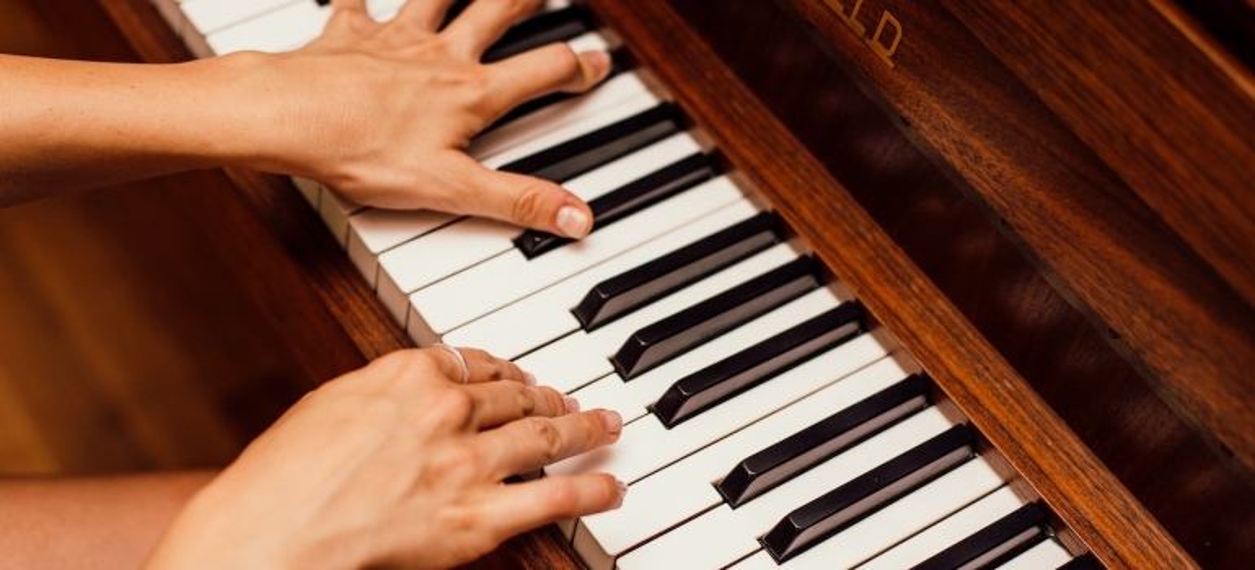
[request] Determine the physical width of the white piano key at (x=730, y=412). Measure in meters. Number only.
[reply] 0.024
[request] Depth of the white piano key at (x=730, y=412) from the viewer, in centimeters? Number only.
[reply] 72.5
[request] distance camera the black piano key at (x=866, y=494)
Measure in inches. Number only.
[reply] 27.8
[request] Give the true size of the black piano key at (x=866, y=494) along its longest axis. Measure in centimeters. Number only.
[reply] 8.6
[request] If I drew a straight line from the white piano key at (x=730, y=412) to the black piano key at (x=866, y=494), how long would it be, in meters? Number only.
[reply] 0.060
